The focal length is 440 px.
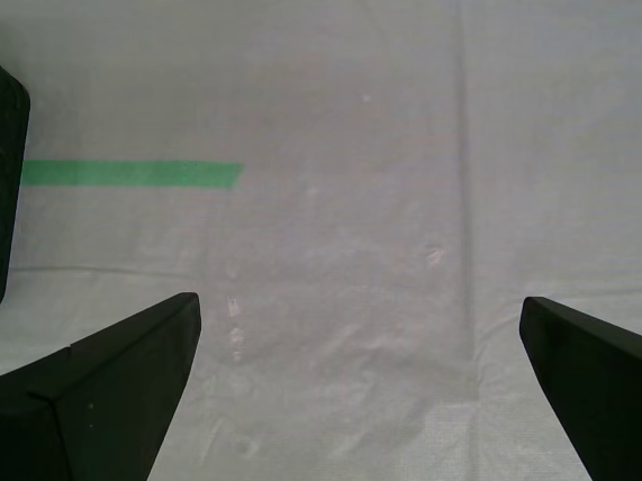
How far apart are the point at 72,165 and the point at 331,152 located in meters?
0.187

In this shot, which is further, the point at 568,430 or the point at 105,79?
the point at 105,79

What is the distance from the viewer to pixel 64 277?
30.1 cm

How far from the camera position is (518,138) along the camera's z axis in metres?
0.321

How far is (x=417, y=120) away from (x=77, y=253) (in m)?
0.262

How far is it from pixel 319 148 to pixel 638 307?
255 millimetres

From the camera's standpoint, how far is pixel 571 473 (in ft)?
0.958

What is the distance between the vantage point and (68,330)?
0.296 metres

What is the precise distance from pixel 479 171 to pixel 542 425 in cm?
18.2

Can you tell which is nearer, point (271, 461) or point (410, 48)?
point (271, 461)

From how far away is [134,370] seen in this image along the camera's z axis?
0.076m

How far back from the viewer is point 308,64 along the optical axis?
0.324 metres

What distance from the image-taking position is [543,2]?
336 mm

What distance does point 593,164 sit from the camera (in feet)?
1.049

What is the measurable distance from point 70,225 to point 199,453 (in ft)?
0.592

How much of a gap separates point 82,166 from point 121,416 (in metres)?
0.288

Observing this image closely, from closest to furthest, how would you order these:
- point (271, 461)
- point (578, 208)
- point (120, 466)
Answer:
point (120, 466)
point (271, 461)
point (578, 208)

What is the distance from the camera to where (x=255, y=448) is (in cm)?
28.8

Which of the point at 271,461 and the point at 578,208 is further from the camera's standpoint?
the point at 578,208

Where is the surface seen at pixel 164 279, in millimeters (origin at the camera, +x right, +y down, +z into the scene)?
(-108, 27, 302)

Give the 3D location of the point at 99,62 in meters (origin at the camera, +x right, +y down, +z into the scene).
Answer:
(-0.166, -0.134, 0.322)

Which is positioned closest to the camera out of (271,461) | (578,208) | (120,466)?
(120,466)

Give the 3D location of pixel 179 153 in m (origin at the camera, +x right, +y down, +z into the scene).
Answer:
(-0.102, -0.063, 0.314)
